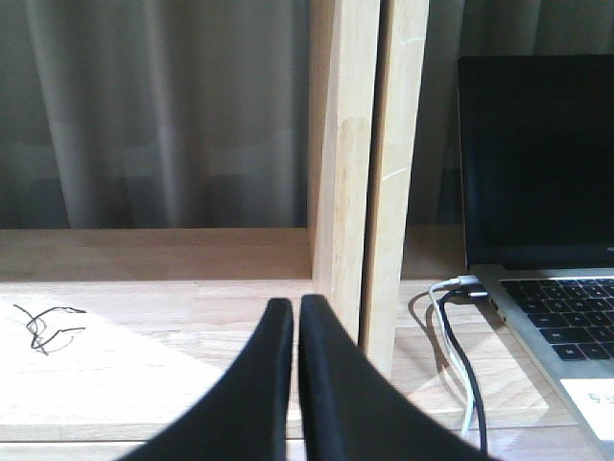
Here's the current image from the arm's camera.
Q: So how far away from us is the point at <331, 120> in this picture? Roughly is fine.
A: 27 centimeters
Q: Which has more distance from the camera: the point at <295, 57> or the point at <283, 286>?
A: The point at <295, 57>
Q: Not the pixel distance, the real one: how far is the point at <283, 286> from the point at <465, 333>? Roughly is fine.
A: 17 centimeters
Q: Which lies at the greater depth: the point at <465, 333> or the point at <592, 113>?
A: The point at <592, 113>
